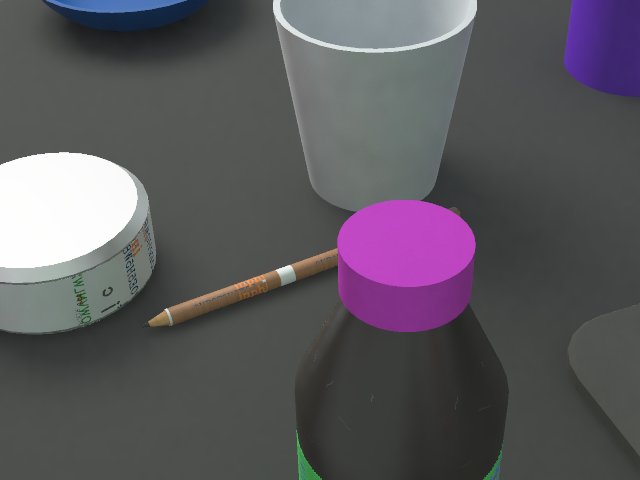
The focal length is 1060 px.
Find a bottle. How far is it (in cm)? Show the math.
Location: (402, 357)
Edge pixels: (313, 340), (488, 340)
Size in pixels = 488 - 313 = 175 px
True size ≈ 4.1 cm
Distance from the camera = focal length × true size / size in pixels = 1060 × 4.1 / 175 = 24.8 cm
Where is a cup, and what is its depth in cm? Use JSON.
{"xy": [373, 94], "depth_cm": 43.1}
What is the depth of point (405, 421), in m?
0.237
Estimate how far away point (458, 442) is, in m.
0.242
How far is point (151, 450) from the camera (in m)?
0.378
